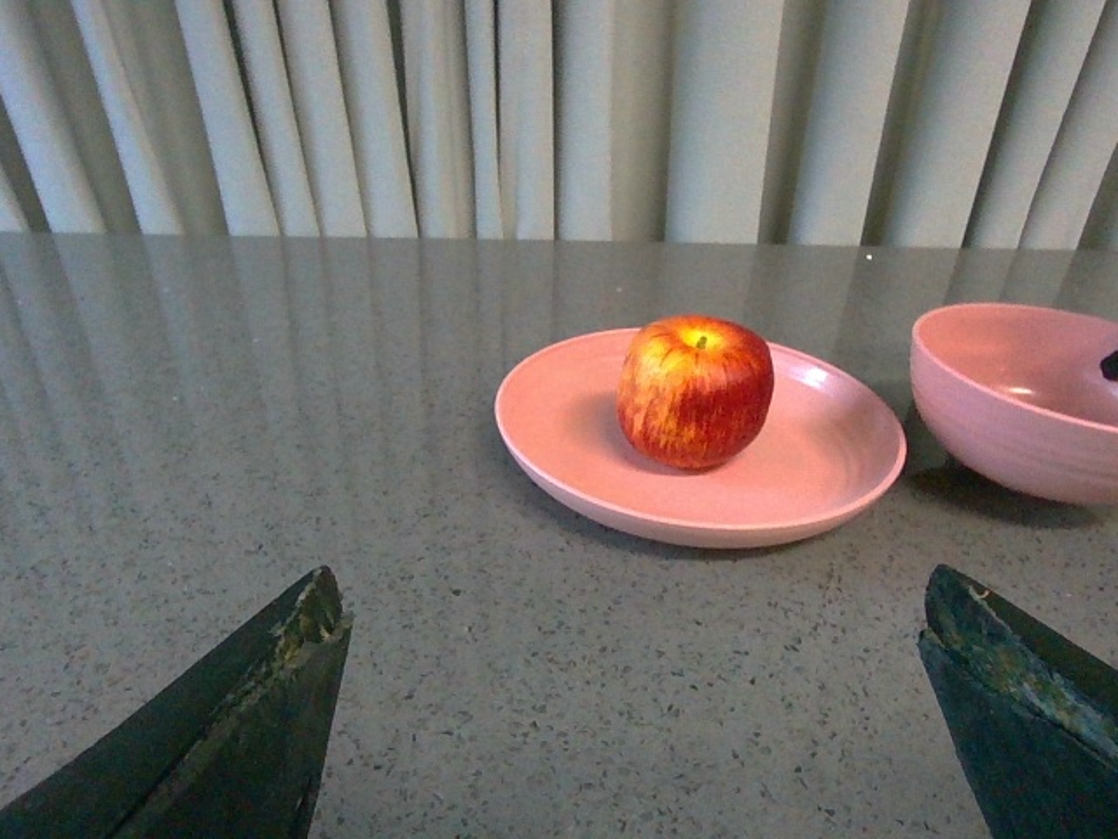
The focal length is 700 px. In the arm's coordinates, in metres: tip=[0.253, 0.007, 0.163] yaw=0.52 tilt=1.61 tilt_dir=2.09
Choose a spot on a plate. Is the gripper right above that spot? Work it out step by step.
Plate: pixel (804, 492)
Going straight down, the gripper lands: below the image
Error right in the image ≈ 0.108 m
Error up in the image ≈ 0.188 m
Image right, in the arm's axes = (cos(yaw), sin(yaw)) = (cos(0.52), sin(0.52)) = (0.868, 0.497)
Image up, in the arm's axes = (-sin(yaw), cos(yaw)) = (-0.497, 0.868)
Move = error right × image right + error up × image up = 0.108 × (0.868, 0.497) + 0.188 × (-0.497, 0.868) = (0.000, 0.217) m
New position = tip + move = (0.253, 0.007) + (0.000, 0.217) = (0.253, 0.224) m
Distance to move = √(0.000² + 0.217²) = 0.217 m
Lined up (within 0.02 m)? 0.217 ≥ 0.02, so no
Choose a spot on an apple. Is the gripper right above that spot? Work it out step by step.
Apple: pixel (694, 390)
Going straight down, the gripper lands: below the image
Error right in the image ≈ 0.050 m
Error up in the image ≈ 0.187 m
Image right, in the arm's axes = (cos(yaw), sin(yaw)) = (cos(0.52), sin(0.52)) = (0.868, 0.497)
Image up, in the arm's axes = (-sin(yaw), cos(yaw)) = (-0.497, 0.868)
Move = error right × image right + error up × image up = 0.050 × (0.868, 0.497) + 0.187 × (-0.497, 0.868) = (-0.050, 0.187) m
New position = tip + move = (0.253, 0.007) + (-0.050, 0.187) = (0.203, 0.194) m
Distance to move = √((-0.050)² + 0.187²) = 0.194 m
Lined up (within 0.02 m)? 0.194 ≥ 0.02, so no
